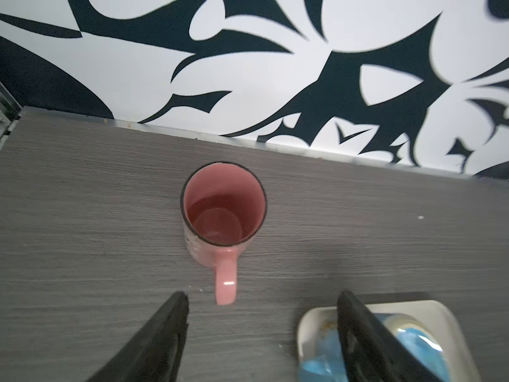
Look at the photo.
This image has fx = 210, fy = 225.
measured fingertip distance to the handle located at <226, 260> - 0.108 m
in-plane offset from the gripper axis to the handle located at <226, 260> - 0.030 m left and 0.060 m down
